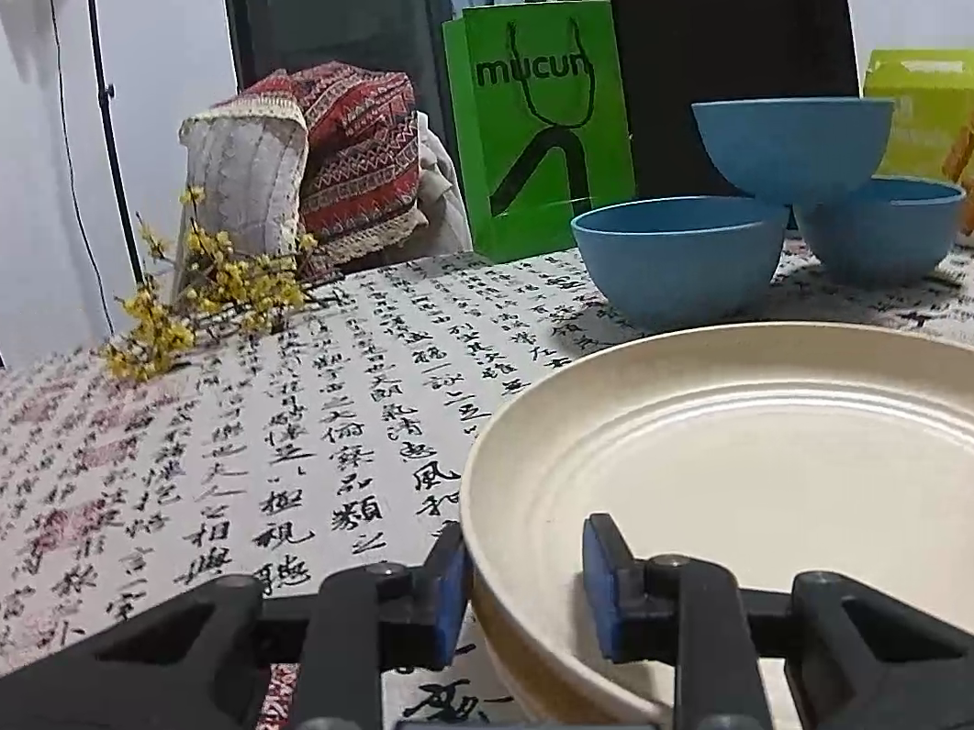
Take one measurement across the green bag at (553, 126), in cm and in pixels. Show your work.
Physical size ≈ 18.6 cm
Edge pixels: (458, 138), (626, 117)
Size in pixels = √((626 − 458)² + (138 − 117)²) = 169 px
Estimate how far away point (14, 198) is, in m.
1.361
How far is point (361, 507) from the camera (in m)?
0.291
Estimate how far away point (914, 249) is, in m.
0.447
